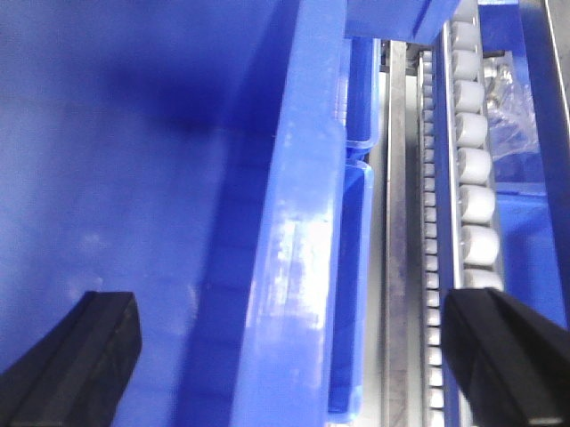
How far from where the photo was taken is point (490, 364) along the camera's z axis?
0.086 metres

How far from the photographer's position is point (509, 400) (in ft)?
0.256

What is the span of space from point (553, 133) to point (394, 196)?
0.577 m

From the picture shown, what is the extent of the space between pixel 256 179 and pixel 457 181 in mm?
175

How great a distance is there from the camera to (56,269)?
284 millimetres

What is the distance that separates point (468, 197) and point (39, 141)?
33.2 cm

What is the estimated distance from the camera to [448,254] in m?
0.354

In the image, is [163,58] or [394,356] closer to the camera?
[163,58]

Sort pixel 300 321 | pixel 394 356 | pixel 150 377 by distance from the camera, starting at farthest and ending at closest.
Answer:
pixel 394 356
pixel 150 377
pixel 300 321

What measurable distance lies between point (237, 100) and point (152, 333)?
16.4 centimetres

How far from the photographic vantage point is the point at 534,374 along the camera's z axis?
0.082 meters

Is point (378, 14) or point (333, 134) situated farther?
point (378, 14)

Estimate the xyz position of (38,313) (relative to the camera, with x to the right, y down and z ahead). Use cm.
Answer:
(-15.2, 7.3, 27.3)

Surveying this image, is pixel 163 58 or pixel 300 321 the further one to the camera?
pixel 163 58

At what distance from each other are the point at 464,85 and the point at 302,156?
313mm

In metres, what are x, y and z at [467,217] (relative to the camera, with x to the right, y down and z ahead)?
(0.150, 0.018, 0.361)

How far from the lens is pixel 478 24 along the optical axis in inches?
17.68

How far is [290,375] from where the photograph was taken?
0.127m

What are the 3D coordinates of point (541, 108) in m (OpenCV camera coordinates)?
(0.235, -0.081, 0.404)

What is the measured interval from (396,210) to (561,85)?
57.4 cm

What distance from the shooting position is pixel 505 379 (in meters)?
0.081

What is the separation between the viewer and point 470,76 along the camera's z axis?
1.368ft

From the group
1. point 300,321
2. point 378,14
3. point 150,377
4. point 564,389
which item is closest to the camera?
point 564,389
